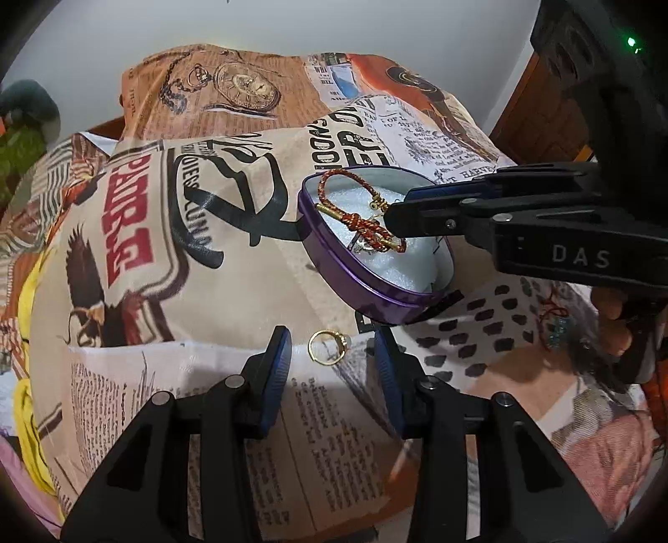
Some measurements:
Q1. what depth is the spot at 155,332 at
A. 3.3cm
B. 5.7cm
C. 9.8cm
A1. C. 9.8cm

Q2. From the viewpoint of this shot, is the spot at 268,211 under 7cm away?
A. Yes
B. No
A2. B. No

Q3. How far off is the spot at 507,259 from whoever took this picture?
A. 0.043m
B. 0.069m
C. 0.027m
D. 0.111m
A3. B. 0.069m

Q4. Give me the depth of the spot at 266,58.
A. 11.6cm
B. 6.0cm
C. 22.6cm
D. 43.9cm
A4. D. 43.9cm

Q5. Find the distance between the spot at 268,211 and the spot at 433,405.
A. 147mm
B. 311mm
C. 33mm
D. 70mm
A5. A. 147mm

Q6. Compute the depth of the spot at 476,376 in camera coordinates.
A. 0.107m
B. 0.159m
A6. A. 0.107m

